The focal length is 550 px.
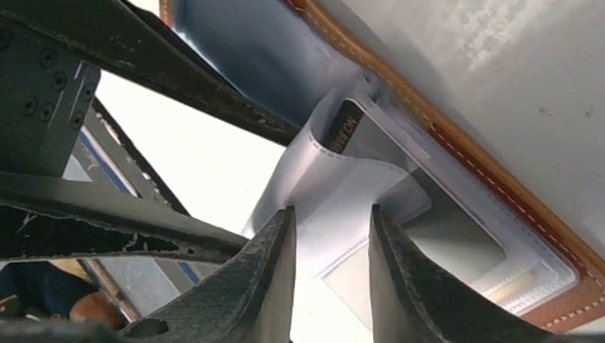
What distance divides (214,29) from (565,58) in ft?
0.347

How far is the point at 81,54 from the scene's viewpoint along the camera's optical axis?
0.126 metres

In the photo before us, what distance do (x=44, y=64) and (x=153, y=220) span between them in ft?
0.183

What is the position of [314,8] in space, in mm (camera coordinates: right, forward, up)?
(3, 134, 40)

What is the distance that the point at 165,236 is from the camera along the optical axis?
14.5cm

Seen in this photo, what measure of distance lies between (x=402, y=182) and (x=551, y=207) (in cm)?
3.6

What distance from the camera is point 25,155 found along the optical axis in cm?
16.3

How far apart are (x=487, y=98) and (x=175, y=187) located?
0.753ft

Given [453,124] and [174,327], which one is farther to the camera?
[453,124]

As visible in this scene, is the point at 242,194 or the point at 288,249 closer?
the point at 288,249

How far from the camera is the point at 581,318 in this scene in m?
0.122

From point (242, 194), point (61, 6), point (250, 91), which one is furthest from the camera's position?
point (242, 194)

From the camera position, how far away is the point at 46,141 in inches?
6.63

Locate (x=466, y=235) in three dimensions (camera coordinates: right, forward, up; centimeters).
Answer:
(4.2, 13.5, -1.6)

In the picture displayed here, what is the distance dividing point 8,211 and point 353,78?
8.6cm

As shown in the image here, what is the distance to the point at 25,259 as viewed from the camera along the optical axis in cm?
13.2

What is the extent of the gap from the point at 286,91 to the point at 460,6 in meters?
0.063

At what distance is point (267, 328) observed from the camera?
3.44 inches

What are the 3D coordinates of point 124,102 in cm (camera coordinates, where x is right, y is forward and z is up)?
(-9.5, 29.7, 3.7)

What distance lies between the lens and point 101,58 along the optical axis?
128 millimetres

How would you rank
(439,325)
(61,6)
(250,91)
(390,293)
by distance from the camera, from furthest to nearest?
(250,91), (61,6), (390,293), (439,325)

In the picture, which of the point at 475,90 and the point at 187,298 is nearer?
the point at 187,298

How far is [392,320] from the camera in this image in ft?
0.304
